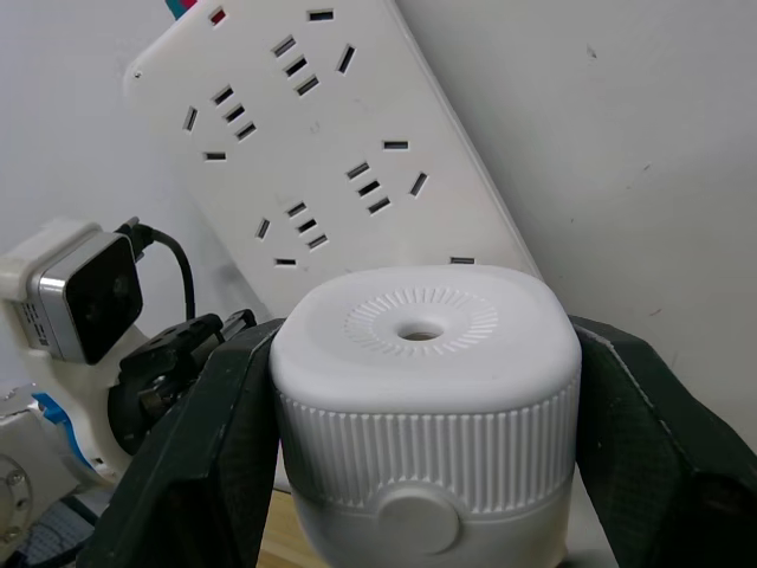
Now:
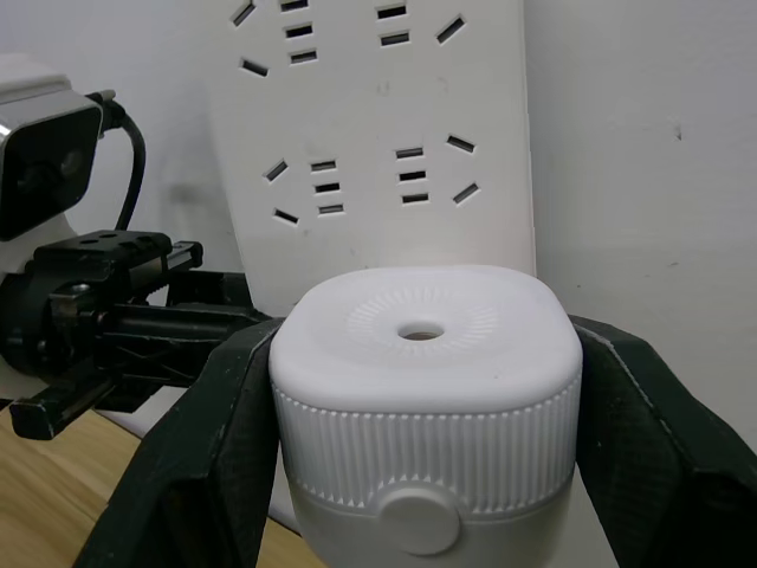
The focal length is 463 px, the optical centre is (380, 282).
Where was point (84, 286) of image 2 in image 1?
[161, 378]
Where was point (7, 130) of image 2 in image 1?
[63, 282]
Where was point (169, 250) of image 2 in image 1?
[220, 325]
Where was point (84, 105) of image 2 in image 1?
[113, 240]
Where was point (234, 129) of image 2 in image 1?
[213, 218]
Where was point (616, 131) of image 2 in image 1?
[538, 79]
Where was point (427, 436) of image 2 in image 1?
moved
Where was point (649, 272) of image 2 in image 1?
[628, 189]
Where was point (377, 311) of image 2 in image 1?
moved
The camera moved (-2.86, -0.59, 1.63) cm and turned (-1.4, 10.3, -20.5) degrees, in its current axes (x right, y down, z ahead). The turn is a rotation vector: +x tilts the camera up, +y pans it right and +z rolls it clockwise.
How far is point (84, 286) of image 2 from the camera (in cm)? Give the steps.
Match in image 1: (161, 378)
Lens distortion: small
Corrected for the turn = (161, 378) rotated by (1.4, -10.3, 20.5) degrees = (30, 269)
Parallax in x = 30 - 84 = -54 px
Pixels from centre = 30 - 380 = -350 px
Depth = (focal length * move right - pixels from centre * move ahead) / parallax = (463 * (-2.86) - (-350) * 1.63) / (-54) = (-1324.18 - (-570.5)) / (-54) = -753.68 / (-54) = 14.0 cm
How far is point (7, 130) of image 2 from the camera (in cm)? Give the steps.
Match in image 1: (63, 282)
Lens distortion: too large to triangulate
Depth ~ 11.6 cm
